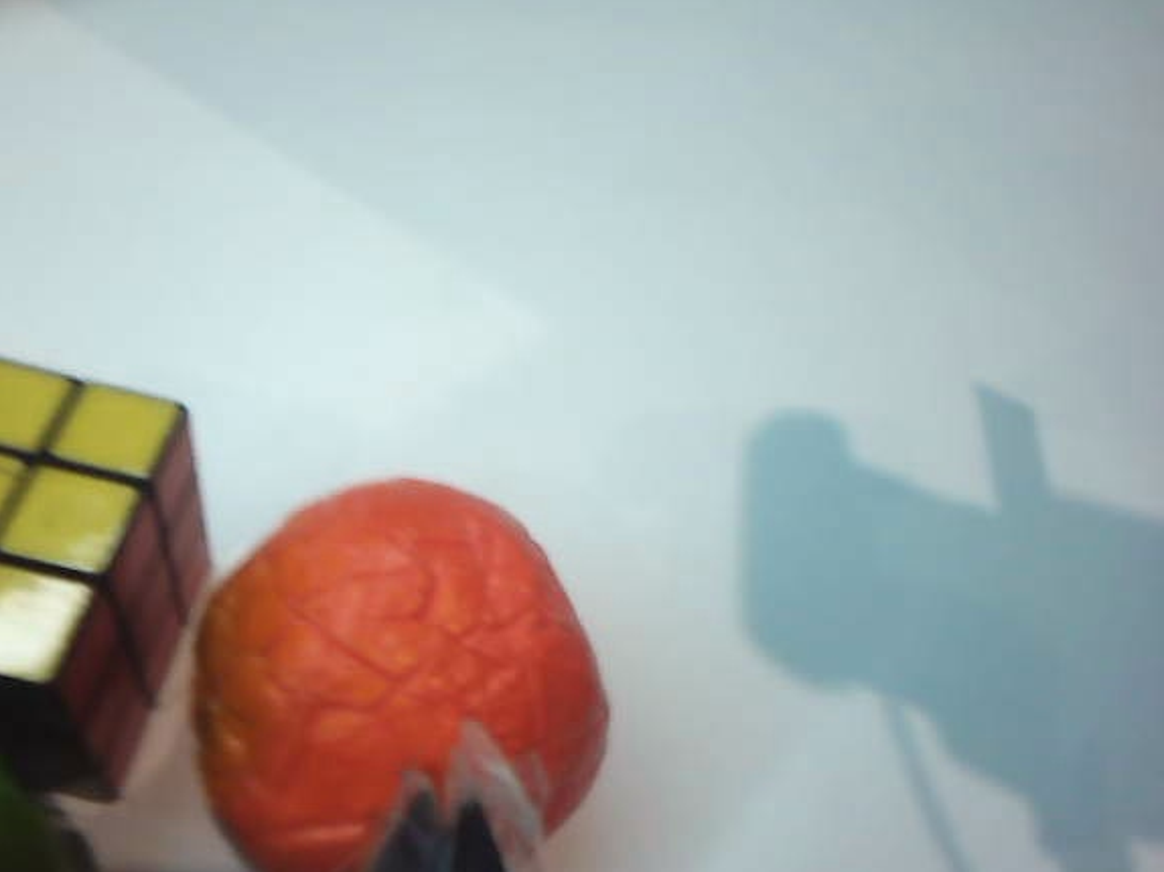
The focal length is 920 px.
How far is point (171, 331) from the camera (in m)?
0.250
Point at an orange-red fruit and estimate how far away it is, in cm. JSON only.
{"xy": [400, 613], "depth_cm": 13.7}
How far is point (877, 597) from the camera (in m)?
0.249
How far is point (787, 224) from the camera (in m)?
0.335
